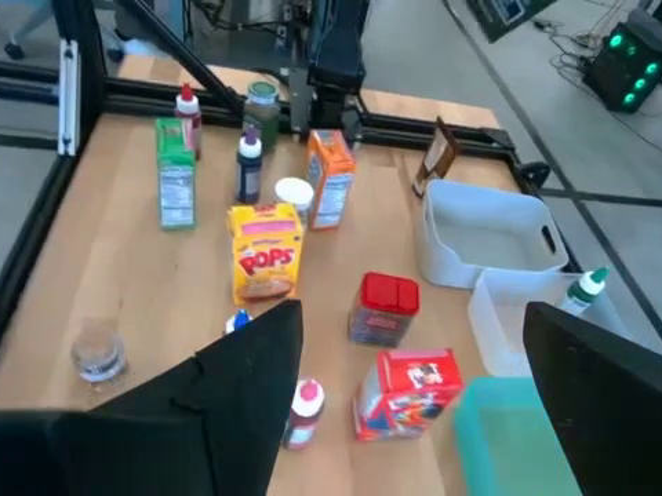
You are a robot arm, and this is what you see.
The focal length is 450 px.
the red box at [413, 383] range from camera: 14.9 inches
wrist frame vert delta from the gripper's centerline to the red box at [413, 383]: down: 7.4 inches
